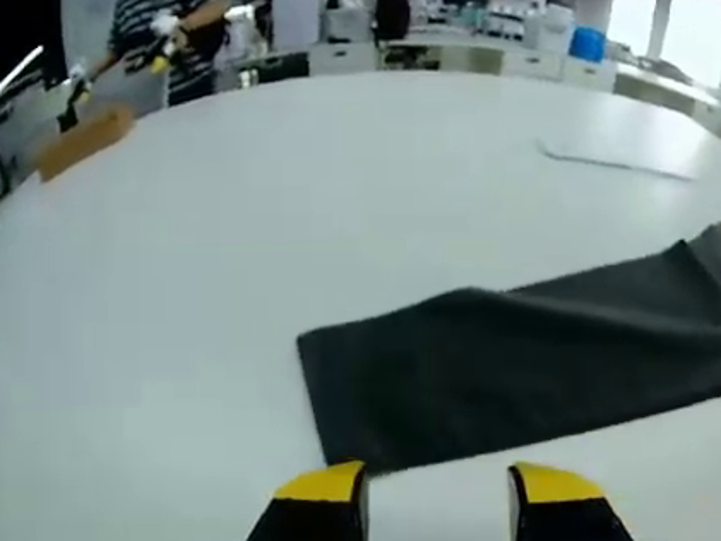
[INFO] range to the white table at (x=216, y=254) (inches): 11
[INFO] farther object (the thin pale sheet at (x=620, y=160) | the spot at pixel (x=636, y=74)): spot at pixel (x=636, y=74)
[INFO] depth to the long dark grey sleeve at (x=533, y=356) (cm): 17
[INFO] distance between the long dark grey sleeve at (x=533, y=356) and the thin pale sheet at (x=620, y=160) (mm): 390
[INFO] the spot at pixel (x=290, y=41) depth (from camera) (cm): 192
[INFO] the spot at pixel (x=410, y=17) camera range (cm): 186
